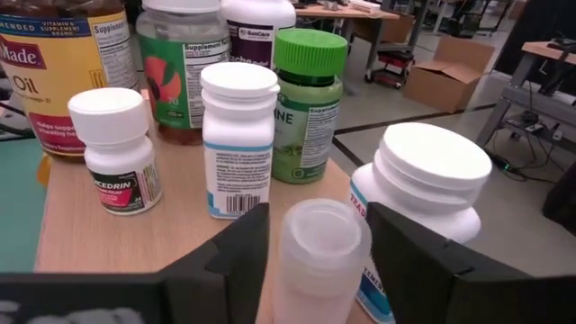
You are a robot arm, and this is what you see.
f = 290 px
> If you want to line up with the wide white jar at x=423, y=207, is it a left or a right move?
right
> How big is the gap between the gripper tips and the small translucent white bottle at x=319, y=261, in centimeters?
2.3
